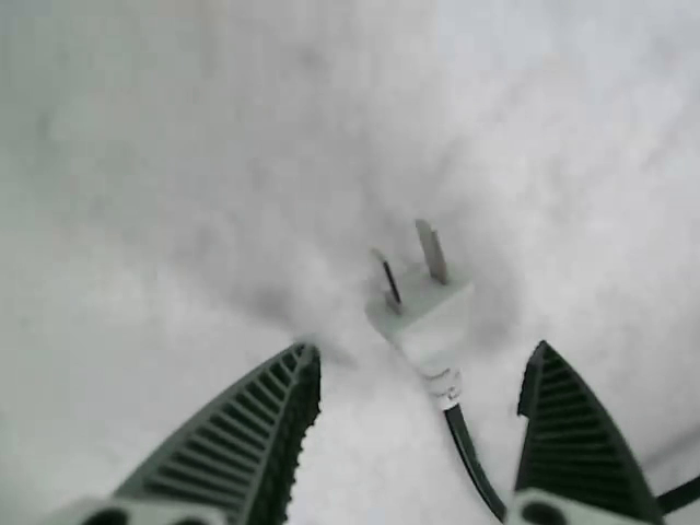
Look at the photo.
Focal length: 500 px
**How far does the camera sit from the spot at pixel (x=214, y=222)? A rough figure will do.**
I'd say 13 cm.

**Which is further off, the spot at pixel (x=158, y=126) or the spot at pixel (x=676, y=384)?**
The spot at pixel (x=676, y=384) is farther.

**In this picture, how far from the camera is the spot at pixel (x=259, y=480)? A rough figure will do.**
It's roughly 9 cm from the lens.

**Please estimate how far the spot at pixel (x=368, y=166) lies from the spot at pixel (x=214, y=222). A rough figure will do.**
Estimated: 4 cm.

